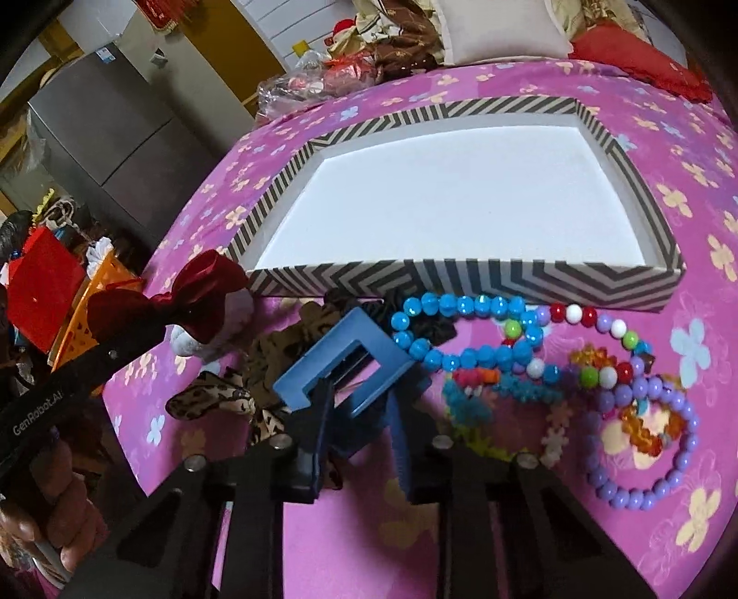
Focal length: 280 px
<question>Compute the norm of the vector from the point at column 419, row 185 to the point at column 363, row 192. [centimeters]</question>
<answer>roughly 5.8 centimeters</answer>
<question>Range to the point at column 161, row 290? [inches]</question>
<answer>Approximately 16.1 inches.</answer>
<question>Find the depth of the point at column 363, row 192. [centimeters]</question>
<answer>Roughly 25.1 centimeters.</answer>
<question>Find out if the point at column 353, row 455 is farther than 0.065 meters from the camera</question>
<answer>Yes.</answer>
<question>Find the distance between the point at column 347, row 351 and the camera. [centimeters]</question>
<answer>It's about 13.8 centimeters away.</answer>
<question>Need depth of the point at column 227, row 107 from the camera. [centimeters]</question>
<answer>The camera is 111.7 centimeters from the point at column 227, row 107.</answer>
